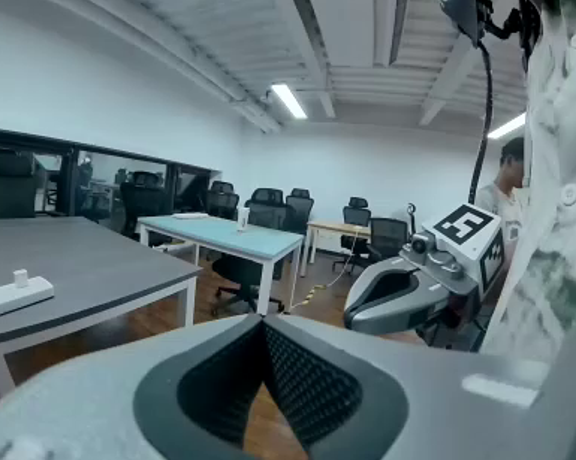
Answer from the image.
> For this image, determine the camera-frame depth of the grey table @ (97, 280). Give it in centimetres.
About 56.7 centimetres
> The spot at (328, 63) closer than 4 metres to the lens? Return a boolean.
True
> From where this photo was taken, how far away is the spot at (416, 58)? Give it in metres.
About 1.964 metres
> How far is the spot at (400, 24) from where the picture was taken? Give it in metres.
About 1.304 metres
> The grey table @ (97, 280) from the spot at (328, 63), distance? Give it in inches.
About 116.8 inches
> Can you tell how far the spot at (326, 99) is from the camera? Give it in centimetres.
About 280.3 centimetres
